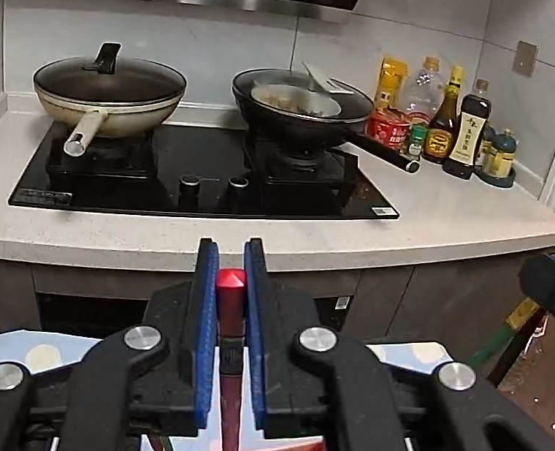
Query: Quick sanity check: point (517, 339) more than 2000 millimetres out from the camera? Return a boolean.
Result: false
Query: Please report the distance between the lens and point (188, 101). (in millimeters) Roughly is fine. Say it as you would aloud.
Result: one thousand one hundred seventy-six millimetres
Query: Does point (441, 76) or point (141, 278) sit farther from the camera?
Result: point (441, 76)
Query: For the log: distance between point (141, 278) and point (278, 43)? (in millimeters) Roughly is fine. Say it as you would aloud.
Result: seven hundred fifty-six millimetres
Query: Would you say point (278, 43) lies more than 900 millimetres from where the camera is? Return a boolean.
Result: true
